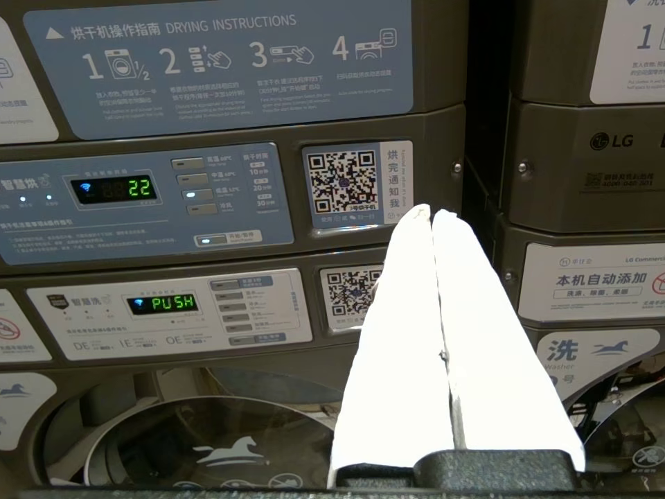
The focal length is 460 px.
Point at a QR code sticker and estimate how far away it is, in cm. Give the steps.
Location: (344, 168)
Edge pixels: (310, 184), (376, 179)
Size in the image = sqrt((376 - 310)^2 + (184 - 179)^2) = 66 px
Physical size ≈ 6.1 cm
Depth = focal length * physical size / size in the image = 460 * 6.1 / 66 = 42.5 cm
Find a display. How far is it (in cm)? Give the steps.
Location: (110, 189)
Edge pixels: (75, 192), (152, 186)
Size in the image = sqrt((152 - 75)^2 + (192 - 186)^2) = 77 px
Physical size ≈ 7.1 cm
Depth = focal length * physical size / size in the image = 460 * 7.1 / 77 = 42.4 cm
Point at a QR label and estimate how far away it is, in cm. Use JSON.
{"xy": [348, 281], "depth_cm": 49.5}
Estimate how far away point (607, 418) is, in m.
0.665
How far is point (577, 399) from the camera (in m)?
0.628
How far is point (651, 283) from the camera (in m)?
0.513
